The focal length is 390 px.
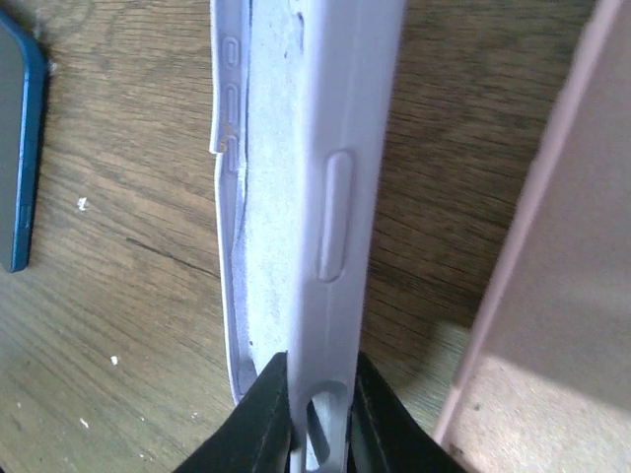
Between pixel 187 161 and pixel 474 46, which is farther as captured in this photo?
pixel 187 161

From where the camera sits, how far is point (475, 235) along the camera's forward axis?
0.318 ft

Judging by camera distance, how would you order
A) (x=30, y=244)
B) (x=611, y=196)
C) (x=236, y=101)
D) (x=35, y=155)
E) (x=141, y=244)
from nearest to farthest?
(x=611, y=196) < (x=236, y=101) < (x=141, y=244) < (x=35, y=155) < (x=30, y=244)

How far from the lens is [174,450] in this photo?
197mm

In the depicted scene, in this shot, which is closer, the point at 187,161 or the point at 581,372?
the point at 581,372

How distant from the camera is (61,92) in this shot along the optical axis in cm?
18.3

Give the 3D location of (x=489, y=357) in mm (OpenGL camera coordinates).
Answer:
(45, -31, -97)

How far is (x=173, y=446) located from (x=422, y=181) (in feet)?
0.608

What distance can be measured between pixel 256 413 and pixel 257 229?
0.065 m

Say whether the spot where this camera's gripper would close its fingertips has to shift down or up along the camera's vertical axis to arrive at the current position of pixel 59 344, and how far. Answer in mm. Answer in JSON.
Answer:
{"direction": "down", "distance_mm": 35}

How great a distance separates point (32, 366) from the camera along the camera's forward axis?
276 millimetres

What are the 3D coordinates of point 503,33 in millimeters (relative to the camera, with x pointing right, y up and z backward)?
(42, 45, -85)

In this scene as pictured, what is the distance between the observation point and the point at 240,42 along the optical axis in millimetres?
109

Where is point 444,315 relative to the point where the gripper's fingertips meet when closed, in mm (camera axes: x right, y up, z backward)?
(34, 13, -10)

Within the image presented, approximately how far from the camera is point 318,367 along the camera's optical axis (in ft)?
0.208

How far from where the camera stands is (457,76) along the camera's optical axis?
0.301ft

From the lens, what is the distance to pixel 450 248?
10.1 cm

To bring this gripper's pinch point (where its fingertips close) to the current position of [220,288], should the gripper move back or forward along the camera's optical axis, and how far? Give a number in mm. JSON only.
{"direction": "forward", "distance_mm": 57}

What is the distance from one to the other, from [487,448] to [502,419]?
0.035 ft

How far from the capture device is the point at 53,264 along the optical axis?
22.5 cm

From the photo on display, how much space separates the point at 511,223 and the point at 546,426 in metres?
0.051

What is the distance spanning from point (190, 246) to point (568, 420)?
0.441 ft

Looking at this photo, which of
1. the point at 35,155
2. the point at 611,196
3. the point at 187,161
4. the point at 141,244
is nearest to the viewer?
the point at 611,196

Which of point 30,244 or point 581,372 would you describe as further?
point 30,244

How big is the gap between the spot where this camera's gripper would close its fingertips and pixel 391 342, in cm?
3.0

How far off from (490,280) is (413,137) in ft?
0.136

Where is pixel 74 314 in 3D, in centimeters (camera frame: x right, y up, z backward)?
(-14.1, -4.6, -22.4)
